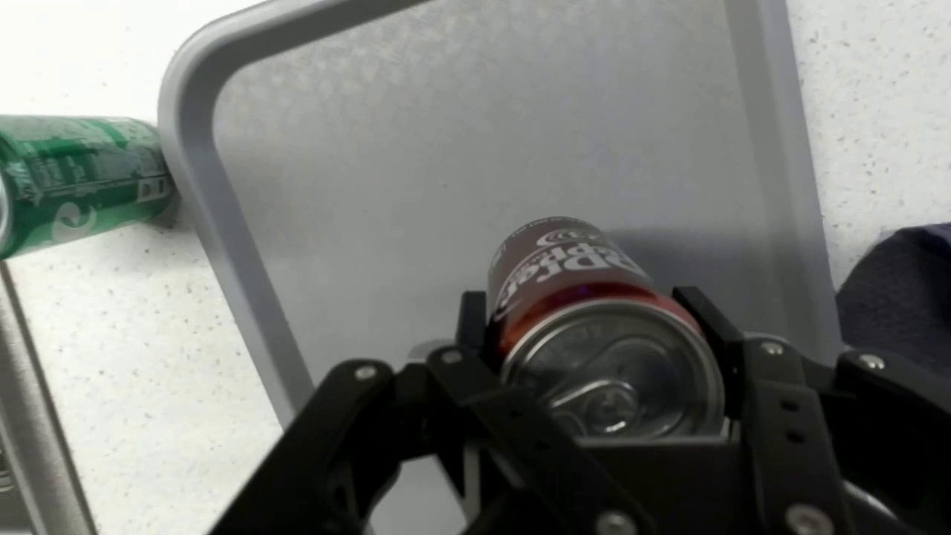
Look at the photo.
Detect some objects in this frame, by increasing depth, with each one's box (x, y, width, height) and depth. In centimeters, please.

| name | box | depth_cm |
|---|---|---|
| green soda can | [0, 116, 175, 143] | 21.8 |
| dark cloth | [837, 223, 114, 154] | 27.8 |
| gray plastic tray | [159, 0, 682, 423] | 28.7 |
| stainless steel sink | [0, 264, 95, 271] | 35.5 |

